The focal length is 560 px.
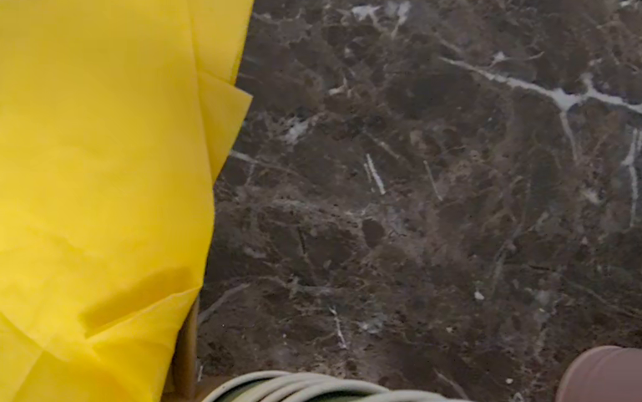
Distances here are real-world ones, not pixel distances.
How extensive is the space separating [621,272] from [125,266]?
36.4 cm

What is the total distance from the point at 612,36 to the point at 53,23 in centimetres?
41.1

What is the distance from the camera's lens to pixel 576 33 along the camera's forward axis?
1.572ft

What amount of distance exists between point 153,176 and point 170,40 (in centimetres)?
6.0

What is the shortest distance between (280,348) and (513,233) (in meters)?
0.185

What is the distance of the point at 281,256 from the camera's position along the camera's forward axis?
0.348m

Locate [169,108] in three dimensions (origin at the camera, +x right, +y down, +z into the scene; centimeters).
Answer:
(-7.3, -4.1, 26.4)

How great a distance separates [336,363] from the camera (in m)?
0.352

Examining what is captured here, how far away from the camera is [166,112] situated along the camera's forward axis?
263mm

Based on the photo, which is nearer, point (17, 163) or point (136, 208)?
point (17, 163)

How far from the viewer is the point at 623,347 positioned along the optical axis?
0.453 metres

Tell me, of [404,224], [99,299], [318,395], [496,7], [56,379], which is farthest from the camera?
[496,7]

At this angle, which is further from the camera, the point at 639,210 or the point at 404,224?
the point at 639,210

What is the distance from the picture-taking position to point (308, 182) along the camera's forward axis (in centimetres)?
36.4

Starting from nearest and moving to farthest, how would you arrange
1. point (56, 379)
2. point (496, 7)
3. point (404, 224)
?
1. point (56, 379)
2. point (404, 224)
3. point (496, 7)

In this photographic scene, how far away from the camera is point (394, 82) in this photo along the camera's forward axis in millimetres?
404

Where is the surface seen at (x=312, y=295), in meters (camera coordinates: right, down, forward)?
(-0.008, 0.056, 0.353)

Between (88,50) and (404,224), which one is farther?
(404,224)

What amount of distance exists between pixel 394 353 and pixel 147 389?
0.594ft

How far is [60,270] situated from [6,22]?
4.27 inches

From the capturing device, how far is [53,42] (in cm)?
24.4

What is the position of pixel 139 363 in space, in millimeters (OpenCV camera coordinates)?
(-84, 71, 243)

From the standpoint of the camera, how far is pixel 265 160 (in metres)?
0.354
